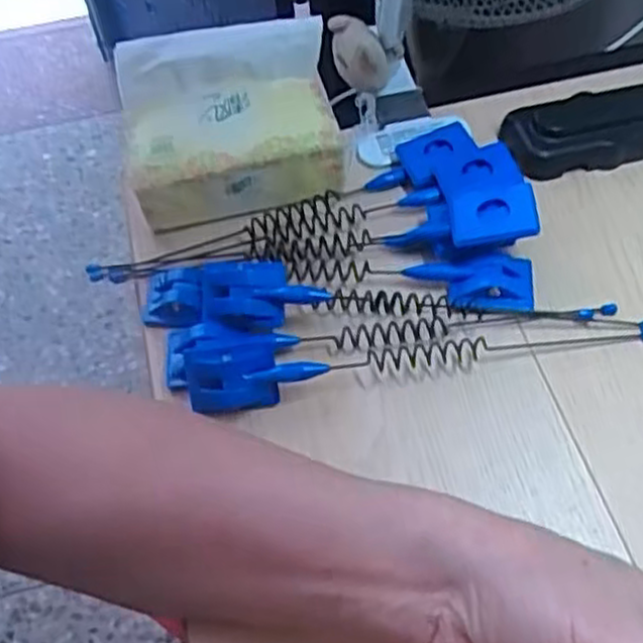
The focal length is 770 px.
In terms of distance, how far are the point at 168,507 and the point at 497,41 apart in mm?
629

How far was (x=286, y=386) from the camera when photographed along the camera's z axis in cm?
38.9

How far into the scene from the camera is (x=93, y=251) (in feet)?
4.52

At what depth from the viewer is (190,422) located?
13.25 inches

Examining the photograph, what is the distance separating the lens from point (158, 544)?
0.997 ft

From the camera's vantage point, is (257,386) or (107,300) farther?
(107,300)

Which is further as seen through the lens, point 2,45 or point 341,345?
point 2,45

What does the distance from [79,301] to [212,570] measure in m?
1.08

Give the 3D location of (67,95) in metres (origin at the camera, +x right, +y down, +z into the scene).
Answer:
(-0.524, -0.466, 1.574)

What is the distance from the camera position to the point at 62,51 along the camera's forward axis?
1.64 meters

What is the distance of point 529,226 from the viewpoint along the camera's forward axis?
0.39m

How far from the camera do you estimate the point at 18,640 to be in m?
1.02

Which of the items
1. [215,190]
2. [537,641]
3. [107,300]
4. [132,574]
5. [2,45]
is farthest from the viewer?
[2,45]

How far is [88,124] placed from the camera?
1.52m

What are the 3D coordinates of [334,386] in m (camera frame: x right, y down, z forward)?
(0.007, 0.033, 0.390)

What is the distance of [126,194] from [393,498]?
0.799 feet

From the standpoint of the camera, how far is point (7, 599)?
1.05m

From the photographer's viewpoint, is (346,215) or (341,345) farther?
(346,215)

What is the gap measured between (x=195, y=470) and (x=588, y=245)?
25.4cm

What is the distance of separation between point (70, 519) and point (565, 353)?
25.0 centimetres

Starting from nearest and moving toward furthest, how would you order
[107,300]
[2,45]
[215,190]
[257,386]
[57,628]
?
1. [257,386]
2. [215,190]
3. [57,628]
4. [107,300]
5. [2,45]

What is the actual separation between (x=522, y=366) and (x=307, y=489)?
0.15 m

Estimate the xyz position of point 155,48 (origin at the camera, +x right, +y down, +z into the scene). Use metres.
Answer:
(-0.091, -0.150, 0.418)
